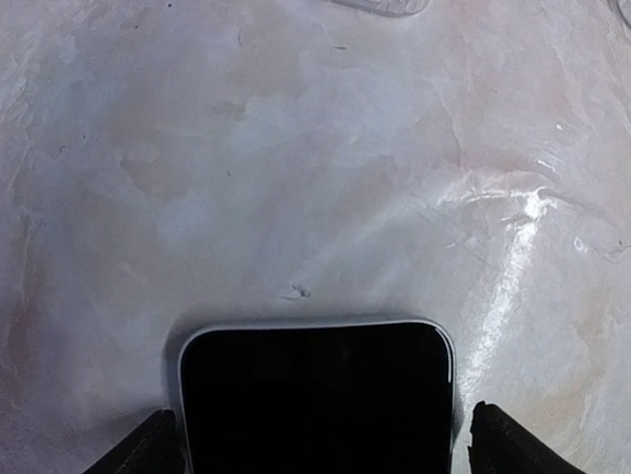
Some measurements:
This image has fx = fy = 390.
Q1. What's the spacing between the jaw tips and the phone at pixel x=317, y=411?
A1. About 0.8 cm

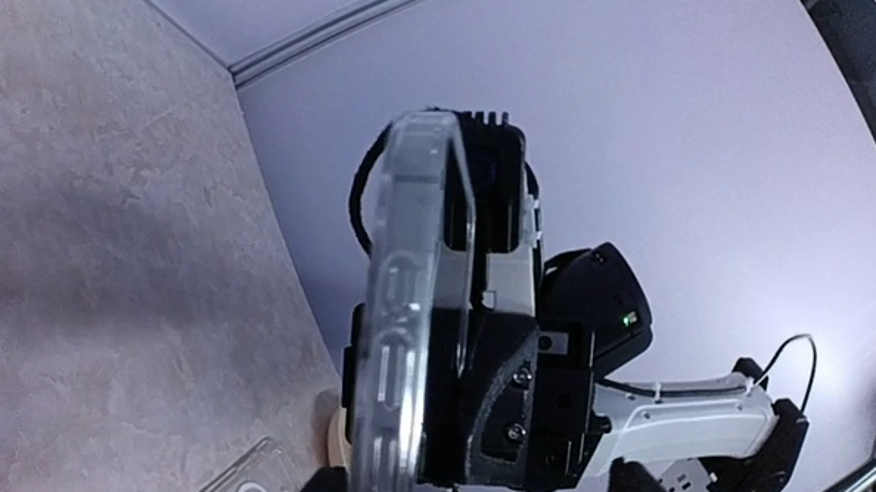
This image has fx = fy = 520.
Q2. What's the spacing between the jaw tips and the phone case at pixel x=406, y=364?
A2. About 3.6 cm

